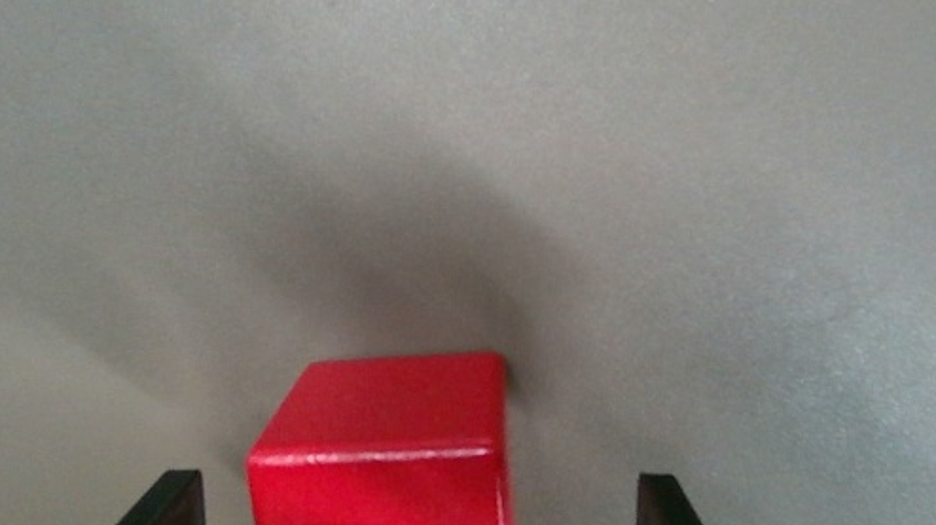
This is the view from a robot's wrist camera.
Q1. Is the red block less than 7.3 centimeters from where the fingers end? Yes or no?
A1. Yes.

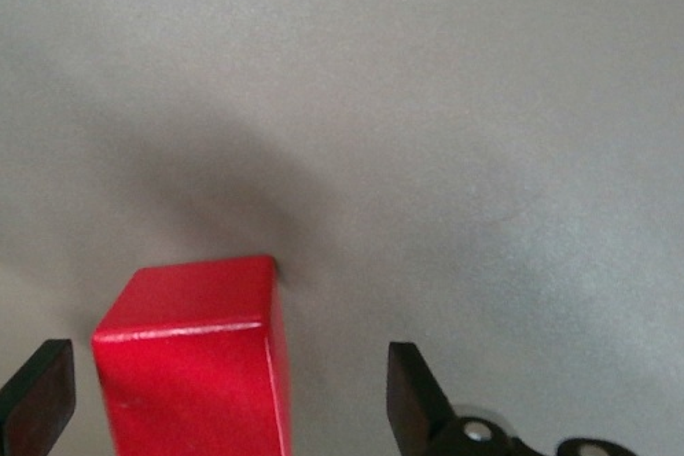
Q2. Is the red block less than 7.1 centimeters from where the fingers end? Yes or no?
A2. Yes.

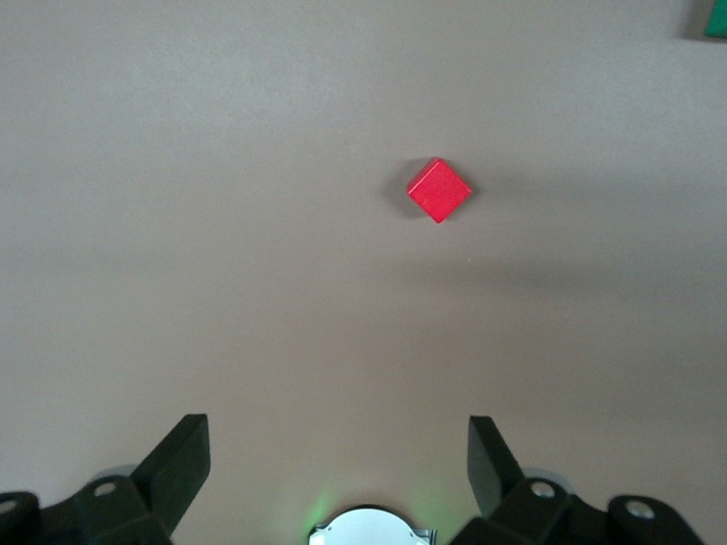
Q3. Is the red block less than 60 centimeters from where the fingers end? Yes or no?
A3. Yes.

